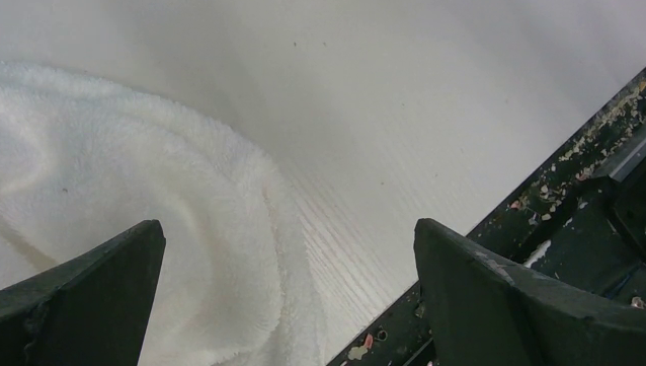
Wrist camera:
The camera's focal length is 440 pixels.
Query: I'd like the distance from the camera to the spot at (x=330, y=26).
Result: 29.7 cm
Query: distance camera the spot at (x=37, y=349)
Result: 7.4 cm
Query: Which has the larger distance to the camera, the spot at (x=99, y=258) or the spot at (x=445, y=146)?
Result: the spot at (x=445, y=146)
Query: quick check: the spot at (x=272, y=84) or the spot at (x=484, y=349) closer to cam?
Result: the spot at (x=484, y=349)
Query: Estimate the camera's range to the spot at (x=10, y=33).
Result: 23.7 cm
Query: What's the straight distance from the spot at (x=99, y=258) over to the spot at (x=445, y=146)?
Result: 25.3 cm
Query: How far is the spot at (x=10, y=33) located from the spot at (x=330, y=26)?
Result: 19.6 cm
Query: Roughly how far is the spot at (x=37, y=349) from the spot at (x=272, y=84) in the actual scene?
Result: 22.6 cm
